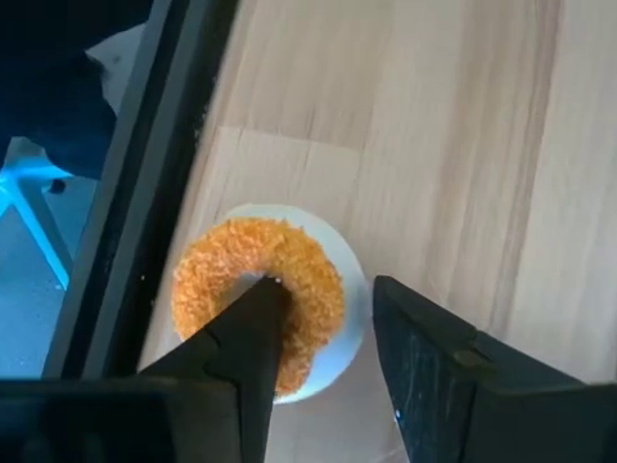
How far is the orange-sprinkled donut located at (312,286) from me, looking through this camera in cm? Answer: Approximately 9.7 cm.
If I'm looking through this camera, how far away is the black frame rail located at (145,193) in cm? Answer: 12.7 cm or so.
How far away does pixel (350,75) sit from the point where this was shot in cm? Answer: Pixel (350,75) sits about 12.5 cm away.
